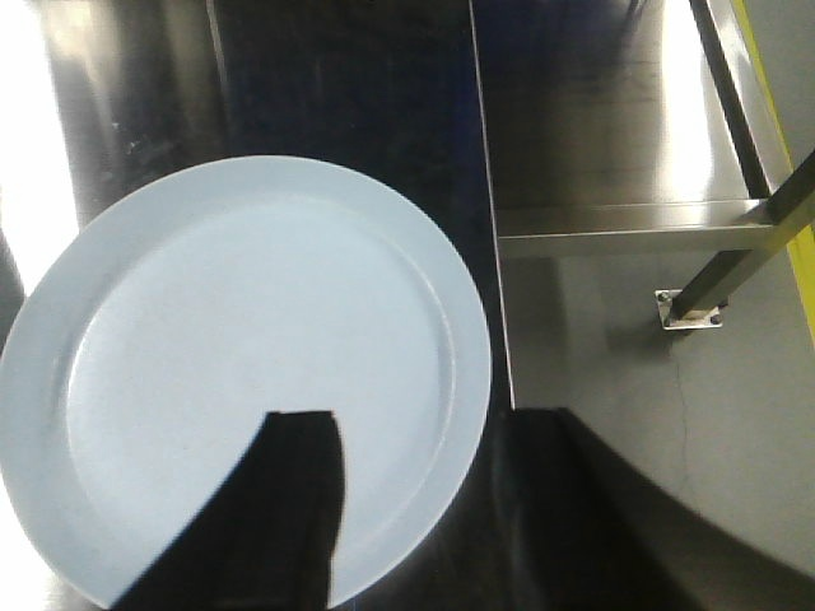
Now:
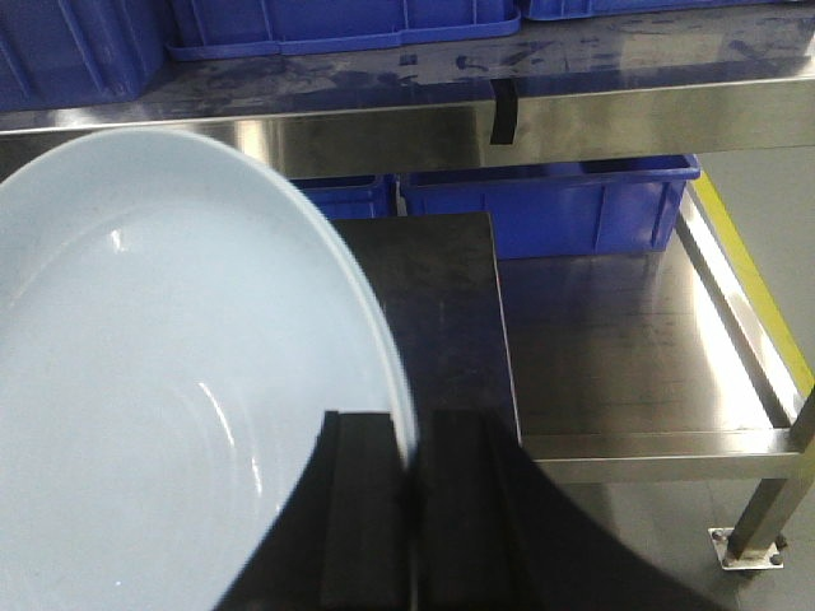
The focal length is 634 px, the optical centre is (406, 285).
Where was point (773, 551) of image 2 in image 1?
[715, 312]
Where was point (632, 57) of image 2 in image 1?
out of view
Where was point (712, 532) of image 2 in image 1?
[658, 294]
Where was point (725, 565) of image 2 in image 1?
[666, 325]
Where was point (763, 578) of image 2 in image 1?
[699, 335]
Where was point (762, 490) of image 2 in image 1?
[719, 260]
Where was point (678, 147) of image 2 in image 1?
out of view
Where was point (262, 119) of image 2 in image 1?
out of view
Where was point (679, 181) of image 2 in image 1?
out of view
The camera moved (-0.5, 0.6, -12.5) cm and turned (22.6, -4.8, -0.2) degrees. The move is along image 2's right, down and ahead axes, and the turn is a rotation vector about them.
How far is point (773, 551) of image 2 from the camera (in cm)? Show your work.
In image 1: (715, 312)
Lens distortion: small
With the camera's turn undone = (715, 312) rotated by (-22.6, 4.8, 0.2) degrees = (821, 591)
Shift in x = 821 − 773 = 48 px
Pixels from centre = 821 − 406 = 415 px
Depth = (focal length × move right − pixels from centre × move ahead) / shift = (634 × (-0.5) − 415 × (-12.5)) / 48 = (-317 − (-5187.5)) / 48 = 4870.5 / 48 = 101.5 cm
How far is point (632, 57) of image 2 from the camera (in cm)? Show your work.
In image 1: out of view, so can't triangulate
Depth ≈ 53.0 cm
